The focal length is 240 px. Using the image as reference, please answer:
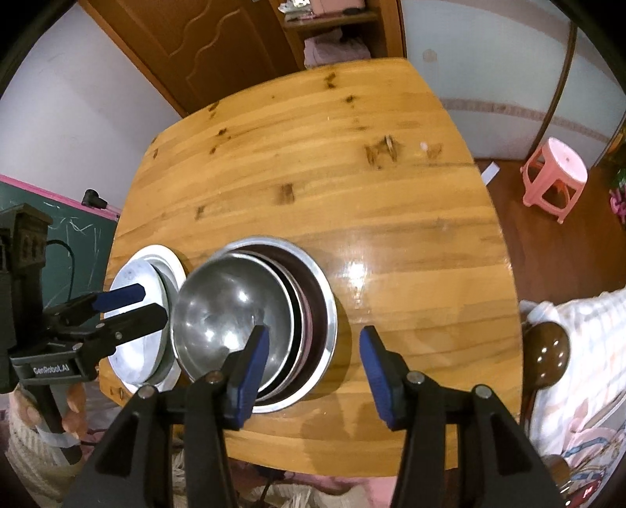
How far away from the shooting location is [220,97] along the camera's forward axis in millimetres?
1164

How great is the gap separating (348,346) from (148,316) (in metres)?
0.166

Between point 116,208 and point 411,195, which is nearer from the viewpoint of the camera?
point 411,195

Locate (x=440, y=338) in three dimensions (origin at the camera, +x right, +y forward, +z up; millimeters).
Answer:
(114, 187, -62)

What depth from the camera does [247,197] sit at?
295mm

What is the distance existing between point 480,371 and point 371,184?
0.226 meters

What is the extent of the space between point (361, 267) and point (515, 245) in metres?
0.990

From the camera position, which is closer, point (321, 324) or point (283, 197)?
point (321, 324)

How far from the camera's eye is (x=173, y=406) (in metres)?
0.062

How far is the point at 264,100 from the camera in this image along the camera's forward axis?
1.214 ft

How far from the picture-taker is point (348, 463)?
17.2cm

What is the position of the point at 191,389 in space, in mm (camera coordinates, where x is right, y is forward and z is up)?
(-42, 66, -41)

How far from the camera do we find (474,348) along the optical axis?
174 millimetres

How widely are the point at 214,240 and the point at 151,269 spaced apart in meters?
0.098

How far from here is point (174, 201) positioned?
0.344 m

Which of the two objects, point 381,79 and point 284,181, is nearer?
point 284,181

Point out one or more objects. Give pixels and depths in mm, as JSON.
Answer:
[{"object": "wooden table", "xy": [332, 164], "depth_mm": 274}]

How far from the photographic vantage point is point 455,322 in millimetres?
187
